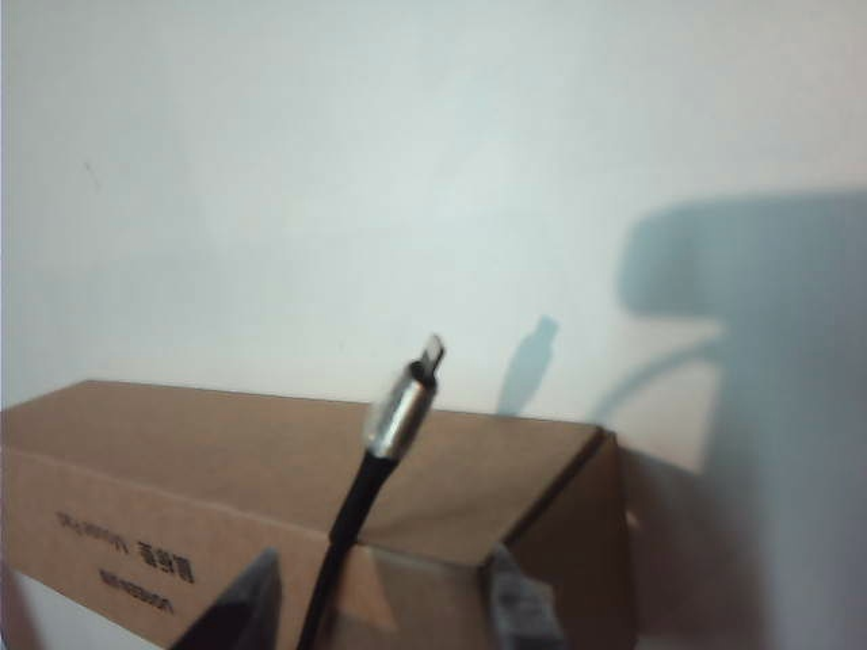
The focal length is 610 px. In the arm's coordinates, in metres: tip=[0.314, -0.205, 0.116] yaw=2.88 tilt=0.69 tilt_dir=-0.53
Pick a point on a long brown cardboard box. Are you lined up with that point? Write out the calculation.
Long brown cardboard box: pixel (145, 493)
Where the gripper would land, going straight down: (622, 390)
Error right in the image ≈ -0.112 m
Error up in the image ≈ -0.042 m
Image right, in the arm's axes = (cos(yaw), sin(yaw)) = (cos(2.88), sin(2.88)) = (-0.966, 0.259)
Image up, in the arm's axes = (-sin(yaw), cos(yaw)) = (-0.259, -0.966)
Move = error right * image right + error up * image up = -0.112 * (-0.966, 0.259) + (-0.042) * (-0.259, -0.966) = (0.119, 0.012) m
Goal = tip + move = (0.314, -0.205) + (0.119, 0.012) = (0.433, -0.193) m
Distance to move = sqrt(0.119^2 + 0.012^2) = 0.120 m
Lined up (within 0.02 m)? 0.120 >= 0.02, so no
